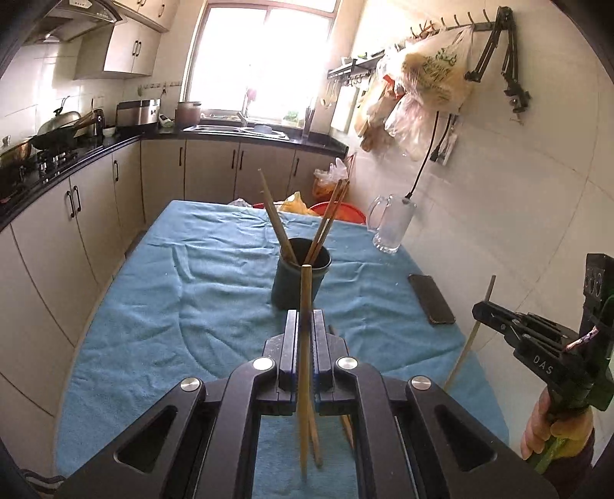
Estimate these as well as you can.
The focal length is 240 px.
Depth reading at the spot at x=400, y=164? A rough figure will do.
Approximately 35 inches.
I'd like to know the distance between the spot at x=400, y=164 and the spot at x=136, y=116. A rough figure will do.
Just about 63 inches.
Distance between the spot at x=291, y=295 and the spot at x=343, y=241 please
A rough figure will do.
12 inches
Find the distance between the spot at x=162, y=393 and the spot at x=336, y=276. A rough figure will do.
It comes to 15 inches.
